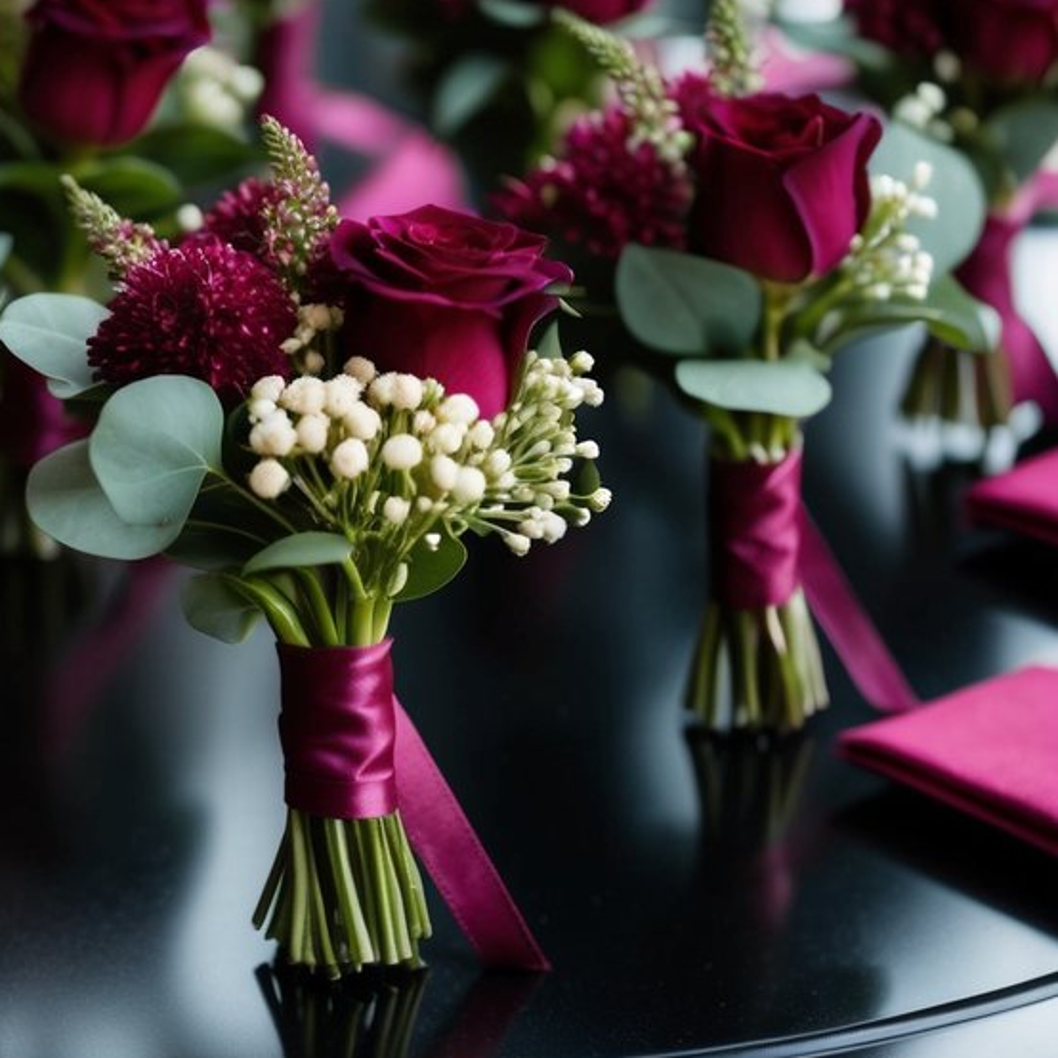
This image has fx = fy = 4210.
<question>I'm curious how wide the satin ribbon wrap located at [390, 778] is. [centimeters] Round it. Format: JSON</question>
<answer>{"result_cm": 3}</answer>
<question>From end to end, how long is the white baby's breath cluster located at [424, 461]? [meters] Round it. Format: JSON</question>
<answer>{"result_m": 0.08}</answer>
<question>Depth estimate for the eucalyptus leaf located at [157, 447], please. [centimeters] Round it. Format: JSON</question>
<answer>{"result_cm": 105}</answer>
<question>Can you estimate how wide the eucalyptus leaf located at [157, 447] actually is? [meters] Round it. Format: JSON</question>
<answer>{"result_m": 0.04}</answer>
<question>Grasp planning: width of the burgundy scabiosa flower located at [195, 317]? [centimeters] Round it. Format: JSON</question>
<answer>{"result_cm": 5}</answer>
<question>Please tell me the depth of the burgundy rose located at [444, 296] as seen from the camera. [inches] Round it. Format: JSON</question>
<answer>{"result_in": 41}</answer>
